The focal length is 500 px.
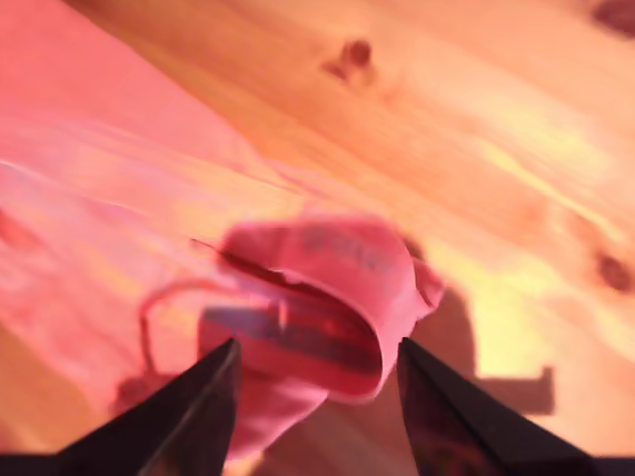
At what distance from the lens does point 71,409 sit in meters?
0.243

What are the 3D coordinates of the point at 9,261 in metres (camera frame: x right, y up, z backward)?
(-0.163, -0.013, -0.267)

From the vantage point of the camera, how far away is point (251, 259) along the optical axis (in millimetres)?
251

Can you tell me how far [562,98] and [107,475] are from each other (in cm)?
26.5

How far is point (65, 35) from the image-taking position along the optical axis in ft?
0.992

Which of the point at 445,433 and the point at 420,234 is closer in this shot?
the point at 445,433

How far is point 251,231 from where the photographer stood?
25.5cm

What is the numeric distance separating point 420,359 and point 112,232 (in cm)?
20.1

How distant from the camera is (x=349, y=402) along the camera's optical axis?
232 mm

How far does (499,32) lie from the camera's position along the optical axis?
0.272 meters

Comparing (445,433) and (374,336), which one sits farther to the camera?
(374,336)

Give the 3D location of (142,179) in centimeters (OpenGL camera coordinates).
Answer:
(-9.4, 3.1, -27.2)

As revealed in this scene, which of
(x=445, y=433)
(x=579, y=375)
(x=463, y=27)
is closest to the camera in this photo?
(x=445, y=433)

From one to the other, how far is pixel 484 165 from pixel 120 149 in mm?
193

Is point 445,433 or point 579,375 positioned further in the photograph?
point 579,375

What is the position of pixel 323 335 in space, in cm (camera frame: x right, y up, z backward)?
(0.3, -4.6, -23.9)

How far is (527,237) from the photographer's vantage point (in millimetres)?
243

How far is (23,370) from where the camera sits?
25.1 centimetres

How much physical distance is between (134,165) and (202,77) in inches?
2.46

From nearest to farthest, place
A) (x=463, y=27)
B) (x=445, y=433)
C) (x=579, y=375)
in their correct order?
1. (x=445, y=433)
2. (x=579, y=375)
3. (x=463, y=27)

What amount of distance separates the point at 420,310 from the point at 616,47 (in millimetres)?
171

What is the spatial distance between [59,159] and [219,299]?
0.404ft

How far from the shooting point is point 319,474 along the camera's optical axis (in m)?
0.225
